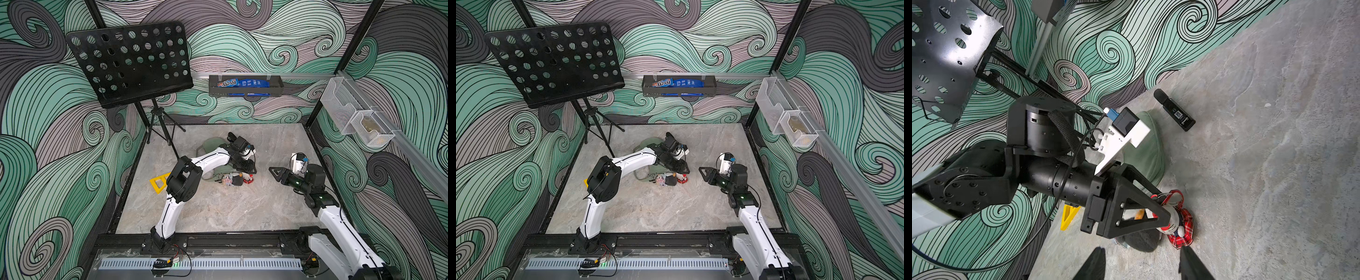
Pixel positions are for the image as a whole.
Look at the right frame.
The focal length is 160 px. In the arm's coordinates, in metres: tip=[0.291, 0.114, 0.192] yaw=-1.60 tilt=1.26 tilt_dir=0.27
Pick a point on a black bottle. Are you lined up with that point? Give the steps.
Black bottle: at (1174, 114)
Going straight down, the gripper lands at: (1240, 254)
Gap right in the picture ≈ -0.045 m
Gap up in the picture ≈ 0.260 m
Picture right, in the arm's axes = (cos(yaw), sin(yaw)) = (cos(-1.60), sin(-1.60)) = (-0.029, -1.000)
Picture up, in the arm's axes = (-sin(yaw), cos(yaw)) = (1.000, -0.029)
Move = gap right × picture right + gap up × picture up = -0.045 × (-0.029, -1.000) + 0.260 × (1.000, -0.029) = (0.261, 0.037) m
New position = tip + move = (0.291, 0.114) + (0.261, 0.037) = (0.552, 0.151) m
Length of the move = √(0.261² + 0.037²) = 0.264 m
Lined up (within 0.02 m)? 0.264 ≥ 0.02, so no
